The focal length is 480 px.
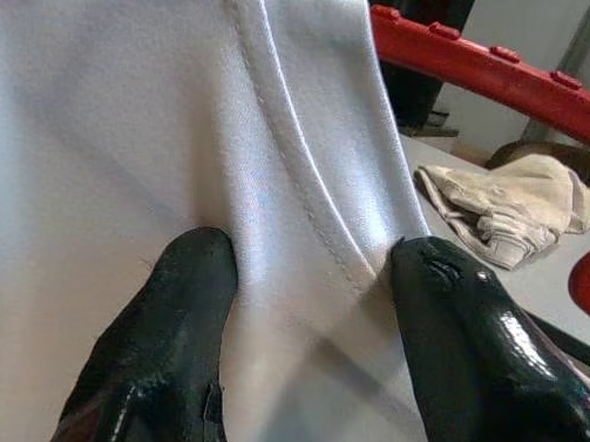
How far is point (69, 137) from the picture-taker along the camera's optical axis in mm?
103

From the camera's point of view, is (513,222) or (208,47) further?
(513,222)

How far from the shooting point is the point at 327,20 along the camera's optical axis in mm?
82

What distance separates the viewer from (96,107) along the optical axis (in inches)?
3.91

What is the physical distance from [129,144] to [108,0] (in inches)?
1.14

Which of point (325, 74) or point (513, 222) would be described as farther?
point (513, 222)

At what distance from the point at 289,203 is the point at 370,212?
0.054ft

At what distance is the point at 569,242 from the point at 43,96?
0.77m

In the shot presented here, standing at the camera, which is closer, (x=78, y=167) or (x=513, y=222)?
(x=78, y=167)

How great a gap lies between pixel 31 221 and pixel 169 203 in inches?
1.43

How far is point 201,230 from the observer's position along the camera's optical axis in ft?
0.32

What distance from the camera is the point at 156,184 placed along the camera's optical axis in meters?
0.10

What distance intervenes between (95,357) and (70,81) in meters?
0.06

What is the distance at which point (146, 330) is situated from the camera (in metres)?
0.07

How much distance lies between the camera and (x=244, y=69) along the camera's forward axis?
89mm

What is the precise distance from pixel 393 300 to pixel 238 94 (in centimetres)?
5.2

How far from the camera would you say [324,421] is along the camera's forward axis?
0.11 meters

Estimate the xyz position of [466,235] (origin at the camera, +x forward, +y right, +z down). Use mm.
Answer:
(613, 218, 18)

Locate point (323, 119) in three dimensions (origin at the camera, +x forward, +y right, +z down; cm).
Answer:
(9.1, 0.5, -2.0)

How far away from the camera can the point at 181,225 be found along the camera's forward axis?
0.340 ft

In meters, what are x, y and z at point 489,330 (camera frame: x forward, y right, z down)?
(0.067, 0.027, 0.015)
